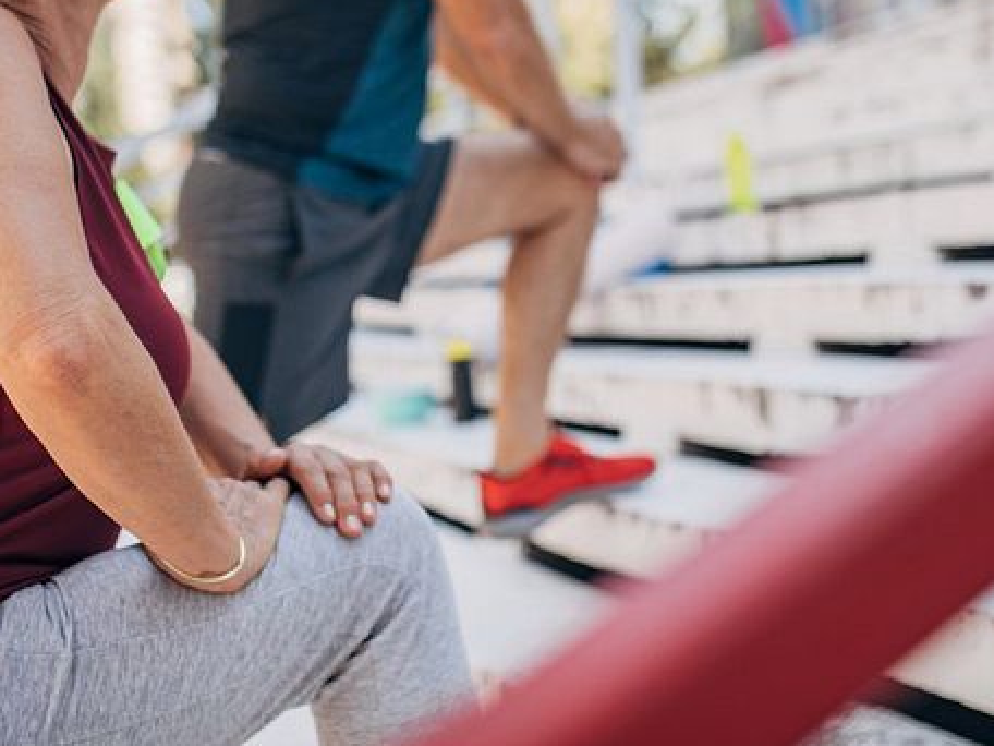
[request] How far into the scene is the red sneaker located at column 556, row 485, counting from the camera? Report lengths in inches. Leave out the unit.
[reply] 81.4
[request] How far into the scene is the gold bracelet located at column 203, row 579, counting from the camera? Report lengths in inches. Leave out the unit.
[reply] 45.1
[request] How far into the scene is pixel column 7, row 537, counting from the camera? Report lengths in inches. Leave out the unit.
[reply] 45.6
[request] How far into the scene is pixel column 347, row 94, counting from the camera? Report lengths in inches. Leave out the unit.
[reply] 75.2
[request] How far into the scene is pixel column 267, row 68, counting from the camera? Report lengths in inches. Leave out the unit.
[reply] 75.5
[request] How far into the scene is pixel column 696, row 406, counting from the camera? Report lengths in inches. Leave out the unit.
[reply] 89.5
